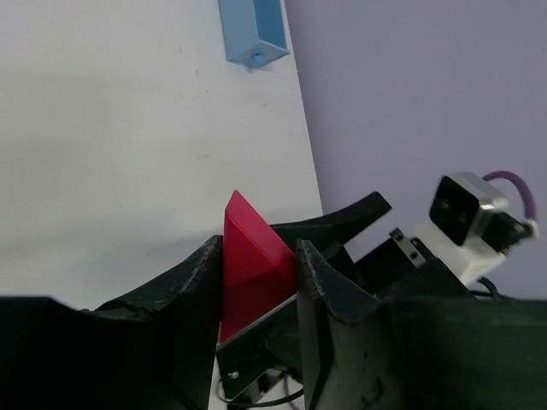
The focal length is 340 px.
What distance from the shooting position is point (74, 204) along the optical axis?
0.348 metres

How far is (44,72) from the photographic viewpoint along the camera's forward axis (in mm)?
337

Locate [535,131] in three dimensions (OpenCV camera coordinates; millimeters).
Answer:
(394, -115, 499)

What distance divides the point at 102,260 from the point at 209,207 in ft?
0.538

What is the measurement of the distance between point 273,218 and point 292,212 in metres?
0.057

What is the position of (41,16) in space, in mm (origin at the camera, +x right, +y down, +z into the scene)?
(-238, -197, 341)

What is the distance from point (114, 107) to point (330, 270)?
378 millimetres

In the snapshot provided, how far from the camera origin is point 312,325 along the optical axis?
0.261 feet

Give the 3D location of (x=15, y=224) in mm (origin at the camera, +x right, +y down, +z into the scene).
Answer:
(-239, 15, 308)

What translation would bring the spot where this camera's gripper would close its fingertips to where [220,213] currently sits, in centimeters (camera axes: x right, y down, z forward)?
(-7.3, -0.8, 34.7)

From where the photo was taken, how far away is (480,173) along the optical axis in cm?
55.1

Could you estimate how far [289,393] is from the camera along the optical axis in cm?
57.6

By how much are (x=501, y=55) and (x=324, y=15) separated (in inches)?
13.15

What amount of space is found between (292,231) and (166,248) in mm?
232

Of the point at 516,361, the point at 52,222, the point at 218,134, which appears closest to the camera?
the point at 516,361

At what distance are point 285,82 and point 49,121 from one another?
437 mm

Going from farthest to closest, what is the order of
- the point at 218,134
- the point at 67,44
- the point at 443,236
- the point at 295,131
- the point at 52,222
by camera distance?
the point at 295,131, the point at 218,134, the point at 67,44, the point at 52,222, the point at 443,236

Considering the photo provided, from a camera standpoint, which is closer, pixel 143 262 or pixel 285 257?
pixel 285 257

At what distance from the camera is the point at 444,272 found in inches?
8.67

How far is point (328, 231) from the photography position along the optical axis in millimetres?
262

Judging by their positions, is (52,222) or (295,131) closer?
(52,222)

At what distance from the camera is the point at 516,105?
508mm

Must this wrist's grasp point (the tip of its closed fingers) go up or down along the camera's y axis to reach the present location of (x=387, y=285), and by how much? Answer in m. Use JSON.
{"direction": "down", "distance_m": 0.040}

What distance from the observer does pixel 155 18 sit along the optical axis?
0.443 metres

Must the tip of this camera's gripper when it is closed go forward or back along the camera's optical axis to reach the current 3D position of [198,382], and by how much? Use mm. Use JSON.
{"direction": "back", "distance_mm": 53}

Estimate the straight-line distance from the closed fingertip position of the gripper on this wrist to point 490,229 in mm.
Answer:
169

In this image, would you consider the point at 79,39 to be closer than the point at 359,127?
Yes
